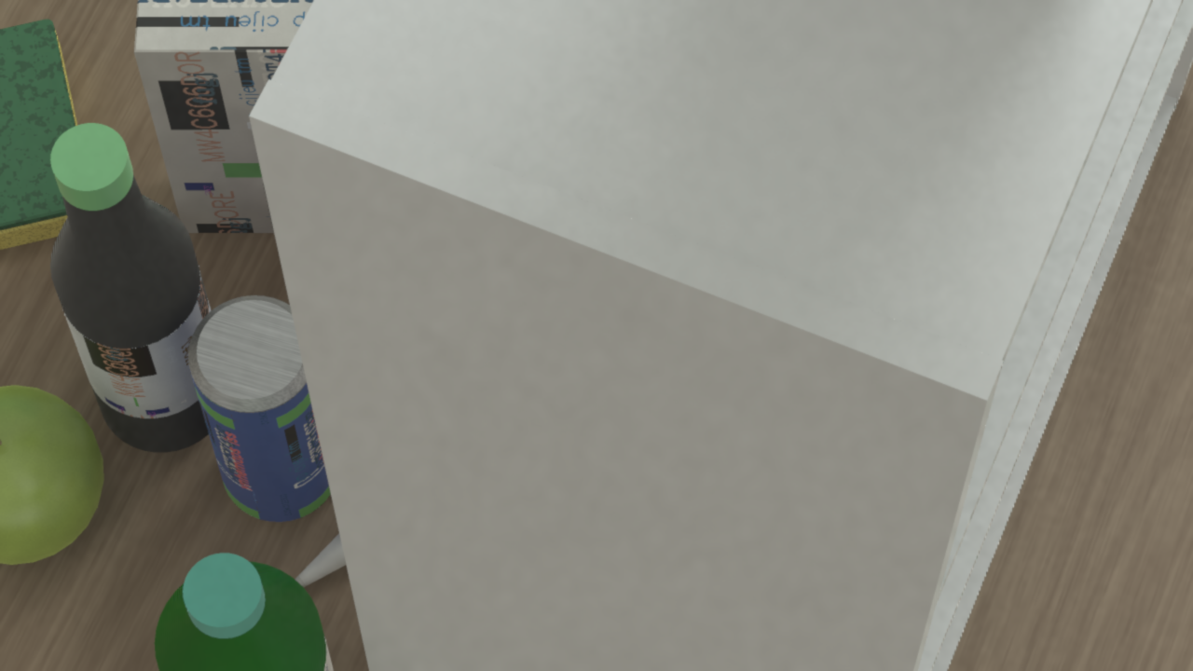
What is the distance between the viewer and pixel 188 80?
135.2cm

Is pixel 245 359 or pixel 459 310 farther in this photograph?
pixel 245 359

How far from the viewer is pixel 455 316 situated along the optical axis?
918 mm

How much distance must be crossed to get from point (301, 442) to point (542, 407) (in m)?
0.416

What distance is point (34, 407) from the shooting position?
4.518ft

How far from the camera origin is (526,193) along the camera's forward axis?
0.845 meters

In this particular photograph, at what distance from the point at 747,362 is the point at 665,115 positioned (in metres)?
0.071

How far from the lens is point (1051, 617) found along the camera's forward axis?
1.406m

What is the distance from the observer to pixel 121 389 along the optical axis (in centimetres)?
137.7

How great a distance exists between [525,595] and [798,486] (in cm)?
21.4

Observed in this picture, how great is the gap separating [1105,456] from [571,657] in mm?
376

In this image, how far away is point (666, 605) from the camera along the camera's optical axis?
106.2 cm

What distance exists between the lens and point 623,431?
941mm

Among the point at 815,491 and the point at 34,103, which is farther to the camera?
the point at 34,103

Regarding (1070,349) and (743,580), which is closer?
(743,580)

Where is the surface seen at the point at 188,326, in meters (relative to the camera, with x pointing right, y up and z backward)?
(-0.173, 0.004, -1.347)

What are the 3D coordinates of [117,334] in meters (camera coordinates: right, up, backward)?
(-0.199, 0.001, -1.322)
